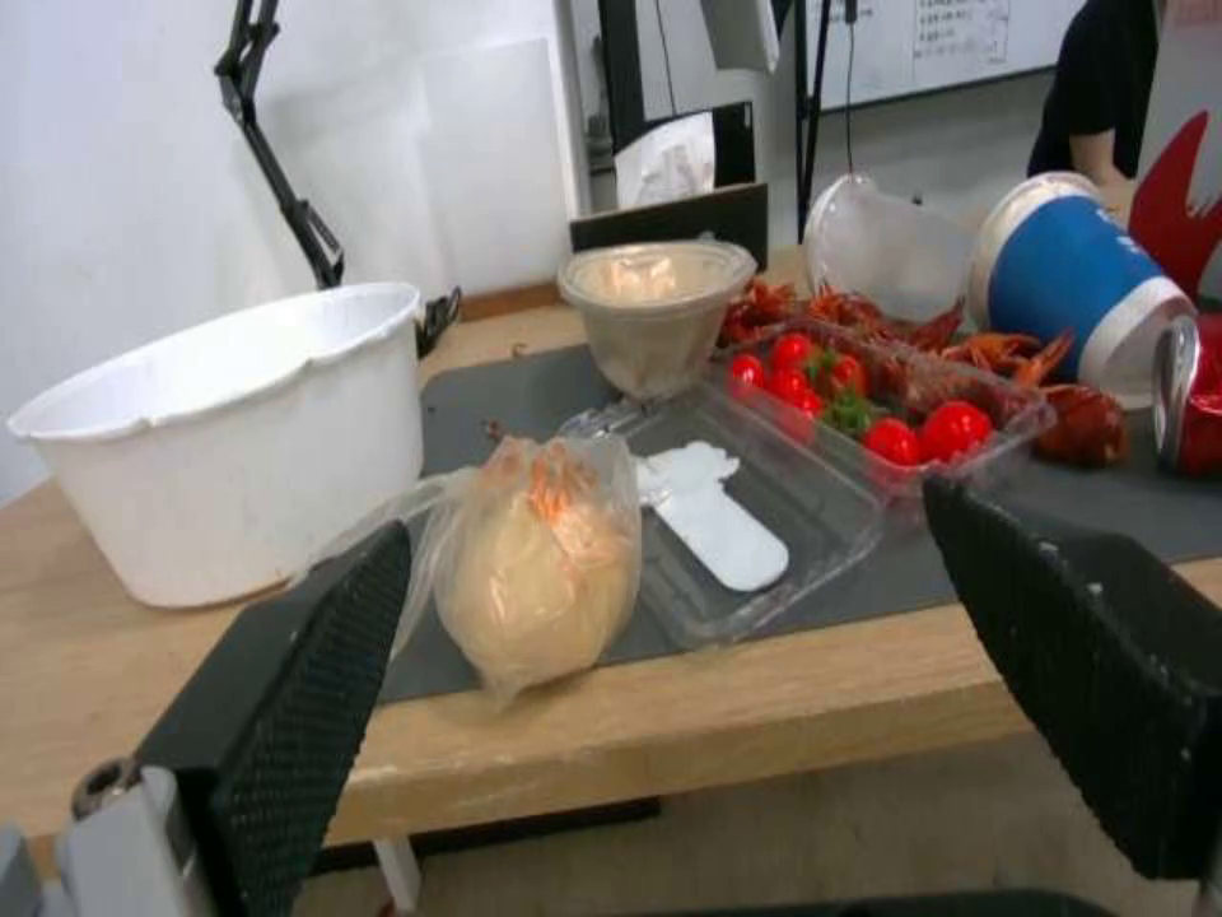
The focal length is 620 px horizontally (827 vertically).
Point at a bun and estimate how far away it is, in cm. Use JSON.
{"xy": [541, 573], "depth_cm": 23.2}
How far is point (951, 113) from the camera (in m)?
2.566
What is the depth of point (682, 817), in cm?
104.6
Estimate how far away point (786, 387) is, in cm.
37.5
